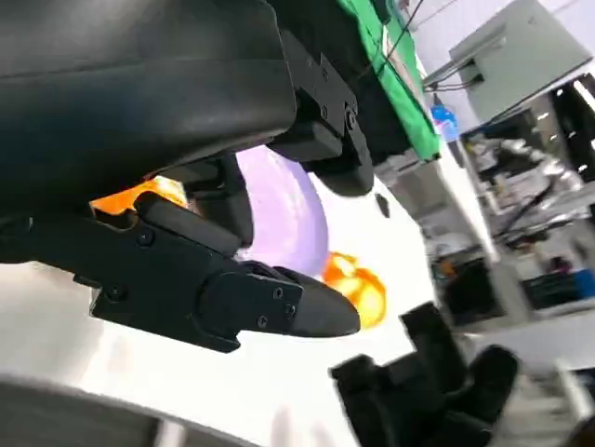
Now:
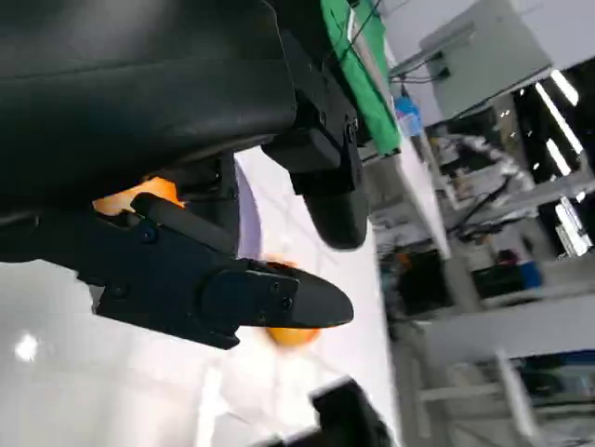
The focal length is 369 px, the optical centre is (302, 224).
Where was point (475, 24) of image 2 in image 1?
[506, 27]
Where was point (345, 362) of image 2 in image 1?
[405, 349]
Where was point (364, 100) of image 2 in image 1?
[402, 108]
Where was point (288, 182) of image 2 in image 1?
hidden
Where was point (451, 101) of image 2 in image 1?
[486, 106]
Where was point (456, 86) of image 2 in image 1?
[490, 90]
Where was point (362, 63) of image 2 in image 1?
[398, 75]
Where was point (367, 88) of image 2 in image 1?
[405, 98]
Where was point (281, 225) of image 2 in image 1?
[338, 222]
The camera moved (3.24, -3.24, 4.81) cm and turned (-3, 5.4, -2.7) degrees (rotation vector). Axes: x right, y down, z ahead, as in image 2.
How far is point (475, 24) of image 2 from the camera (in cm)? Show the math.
In image 1: (506, 27)
Lens distortion: small
With the camera's turn undone = (506, 27) rotated by (3, -5.4, 2.7) degrees = (477, 21)
Disparity in y = 21 - 24 = -3 px, too small to triangulate
Estimated depth: about 130.6 cm
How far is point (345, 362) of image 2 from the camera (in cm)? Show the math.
In image 1: (405, 349)
Lens distortion: small
With the camera's turn undone = (405, 349) rotated by (3, -5.4, 2.7) degrees = (362, 329)
Disparity in y = 329 - 362 = -33 px
Pixels from centre = 329 - 224 = 105 px
Depth = (focal length * move down - pixels from centre * move ahead) / disparity = (369 * (-3.24) - 105 * 4.81) / (-33) = (-1195.56 - 505.05) / (-33) = -1700.61 / (-33) = 51.5 cm
